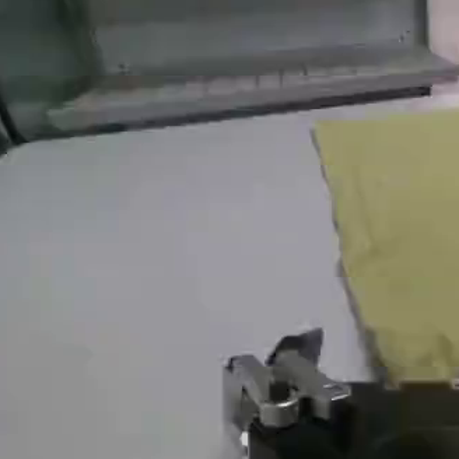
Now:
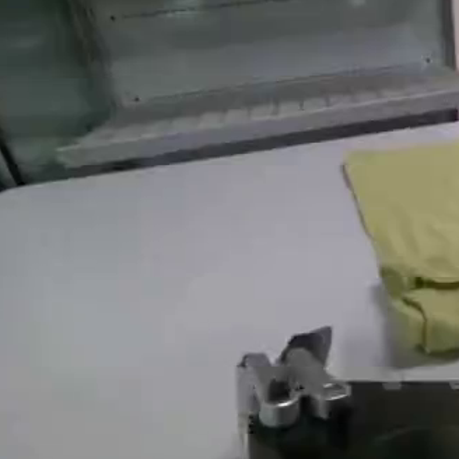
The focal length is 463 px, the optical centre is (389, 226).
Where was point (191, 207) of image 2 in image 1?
[185, 160]
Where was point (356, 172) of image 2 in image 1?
[324, 136]
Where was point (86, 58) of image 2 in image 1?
[72, 23]
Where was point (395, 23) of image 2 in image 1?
[372, 1]
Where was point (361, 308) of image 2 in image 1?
[319, 230]
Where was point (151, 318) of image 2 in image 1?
[162, 235]
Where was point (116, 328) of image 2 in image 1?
[136, 241]
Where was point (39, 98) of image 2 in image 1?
[31, 61]
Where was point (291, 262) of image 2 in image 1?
[269, 200]
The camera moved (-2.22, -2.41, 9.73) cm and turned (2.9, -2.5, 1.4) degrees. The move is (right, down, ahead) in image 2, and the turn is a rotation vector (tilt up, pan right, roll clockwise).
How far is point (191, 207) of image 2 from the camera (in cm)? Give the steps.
In image 1: (185, 160)
Lens distortion: small
With the camera's turn undone = (185, 160) rotated by (-2.9, 2.5, -1.4) degrees = (209, 189)
Disparity in x = 209 − 191 = 18 px
Pixels from centre = 209 − 389 = -180 px
Depth = (focal length × move right − pixels from centre × move ahead) ÷ disparity = (463 × (-2.22) − (-180) × 9.73) ÷ 18 = (-1027.86 − (-1751.4)) ÷ 18 = 723.54 ÷ 18 = 40.2 cm
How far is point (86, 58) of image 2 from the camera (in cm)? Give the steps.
In image 1: (72, 23)
Lens distortion: small
With the camera's turn undone = (72, 23) rotated by (-2.9, 2.5, -1.4) degrees = (102, 63)
Disparity in x = 102 − 86 = 16 px
Pixels from centre = 102 − 389 = -287 px
Depth = (focal length × move right − pixels from centre × move ahead) ÷ disparity = (463 × (-2.22) − (-287) × 9.73) ÷ 16 = (-1027.86 − (-2792.51)) ÷ 16 = 1764.65 ÷ 16 = 110.3 cm
